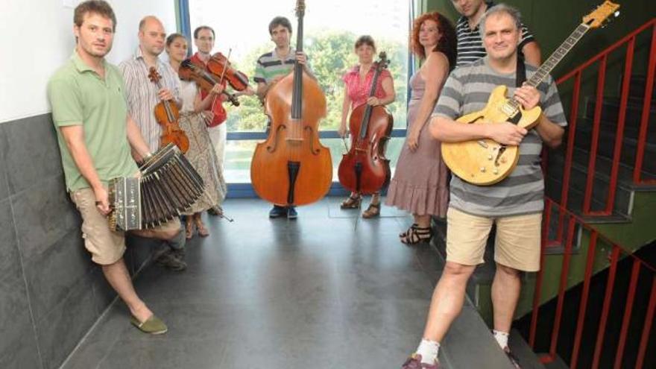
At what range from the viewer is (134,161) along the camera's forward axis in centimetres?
240

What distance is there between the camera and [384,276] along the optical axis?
9.82 ft

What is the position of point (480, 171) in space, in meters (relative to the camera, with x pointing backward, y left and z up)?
(-1.92, -0.58, 0.05)

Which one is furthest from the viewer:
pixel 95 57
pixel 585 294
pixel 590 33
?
pixel 590 33

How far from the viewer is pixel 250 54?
14.6ft

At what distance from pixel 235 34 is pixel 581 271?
330 cm

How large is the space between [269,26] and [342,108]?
0.95 meters

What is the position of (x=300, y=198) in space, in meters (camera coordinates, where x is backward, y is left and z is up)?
(-3.35, 0.18, -0.09)

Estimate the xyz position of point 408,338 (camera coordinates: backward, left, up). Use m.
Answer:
(-2.36, -0.38, -0.73)

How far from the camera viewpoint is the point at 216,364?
219 cm

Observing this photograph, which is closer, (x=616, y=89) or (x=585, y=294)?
(x=585, y=294)

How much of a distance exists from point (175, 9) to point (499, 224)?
3.44 meters

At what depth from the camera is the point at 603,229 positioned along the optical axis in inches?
102

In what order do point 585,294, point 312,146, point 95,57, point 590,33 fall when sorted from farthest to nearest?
1. point 590,33
2. point 312,146
3. point 585,294
4. point 95,57

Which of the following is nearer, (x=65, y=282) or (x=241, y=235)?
(x=65, y=282)

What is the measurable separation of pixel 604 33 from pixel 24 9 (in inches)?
158

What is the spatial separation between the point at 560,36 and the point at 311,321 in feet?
10.0

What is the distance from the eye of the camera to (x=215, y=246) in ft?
11.5

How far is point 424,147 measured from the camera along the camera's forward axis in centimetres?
309

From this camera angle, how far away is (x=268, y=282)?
294 cm

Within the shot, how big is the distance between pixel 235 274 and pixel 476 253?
1566 millimetres

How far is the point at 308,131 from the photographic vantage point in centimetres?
326

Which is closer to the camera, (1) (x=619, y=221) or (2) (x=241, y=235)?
(1) (x=619, y=221)
